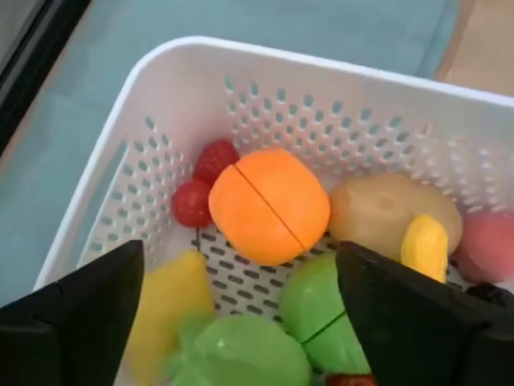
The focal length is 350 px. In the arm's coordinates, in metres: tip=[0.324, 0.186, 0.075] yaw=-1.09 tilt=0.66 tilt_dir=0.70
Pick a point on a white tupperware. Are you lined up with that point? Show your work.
White tupperware: pixel (187, 140)
Going straight down, the gripper lands at: (256, 275)
Offset right in the image ~ -0.029 m
Offset up in the image ~ 0.065 m
Image right, in the arm's axes = (cos(yaw), sin(yaw)) = (cos(-1.09), sin(-1.09)) = (0.462, -0.887)
Image up, in the arm's axes = (-sin(yaw), cos(yaw)) = (0.887, 0.462)
Move = offset right * image right + offset up * image up = -0.029 * (0.462, -0.887) + 0.065 * (0.887, 0.462) = (0.044, 0.056) m
New position = tip + move = (0.324, 0.186) + (0.044, 0.056) = (0.368, 0.242) m
Distance to move = sqrt(0.044**2 + 0.056**2) = 0.071 m
Lined up (within 0.02 m)? 0.071 >= 0.02, so no
